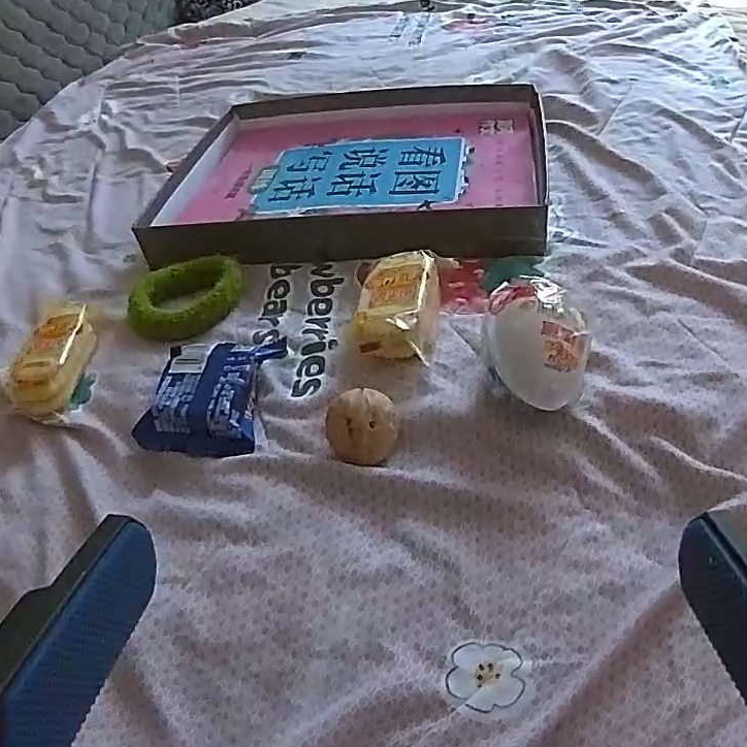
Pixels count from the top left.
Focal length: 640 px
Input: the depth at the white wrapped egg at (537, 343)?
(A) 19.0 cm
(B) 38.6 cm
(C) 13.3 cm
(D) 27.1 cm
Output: D
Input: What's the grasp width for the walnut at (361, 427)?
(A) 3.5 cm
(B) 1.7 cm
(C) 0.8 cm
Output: A
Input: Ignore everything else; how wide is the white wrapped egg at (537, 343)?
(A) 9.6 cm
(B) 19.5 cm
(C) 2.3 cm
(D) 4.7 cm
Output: D
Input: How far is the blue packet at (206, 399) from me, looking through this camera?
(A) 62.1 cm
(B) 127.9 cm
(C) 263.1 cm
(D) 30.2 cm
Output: D
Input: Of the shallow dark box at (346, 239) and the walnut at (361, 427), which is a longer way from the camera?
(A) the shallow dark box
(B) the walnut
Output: A
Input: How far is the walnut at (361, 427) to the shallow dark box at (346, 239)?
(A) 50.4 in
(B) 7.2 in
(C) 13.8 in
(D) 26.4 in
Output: B
